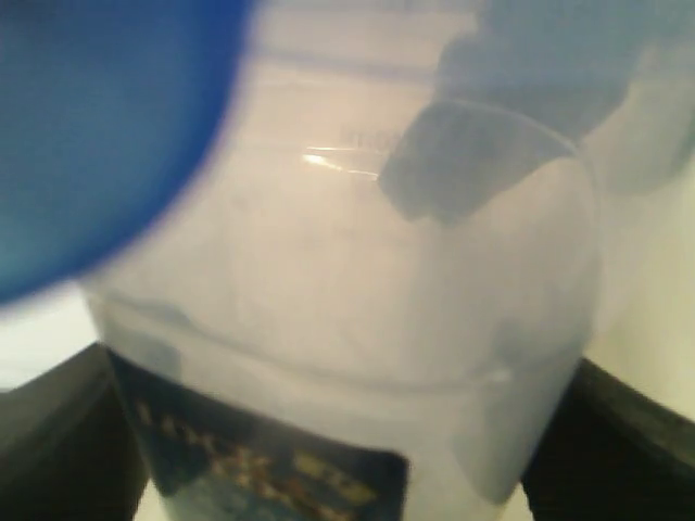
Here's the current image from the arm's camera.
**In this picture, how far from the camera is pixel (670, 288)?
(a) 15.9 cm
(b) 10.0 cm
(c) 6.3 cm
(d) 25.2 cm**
d

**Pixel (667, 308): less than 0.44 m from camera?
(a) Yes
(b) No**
a

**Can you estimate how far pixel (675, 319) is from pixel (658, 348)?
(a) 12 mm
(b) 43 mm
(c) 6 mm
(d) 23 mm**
d

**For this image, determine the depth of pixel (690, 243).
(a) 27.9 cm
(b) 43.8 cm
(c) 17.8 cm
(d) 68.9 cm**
a

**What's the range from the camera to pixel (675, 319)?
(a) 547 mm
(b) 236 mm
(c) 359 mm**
b

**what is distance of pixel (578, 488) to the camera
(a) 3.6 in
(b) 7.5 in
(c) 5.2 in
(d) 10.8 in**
a

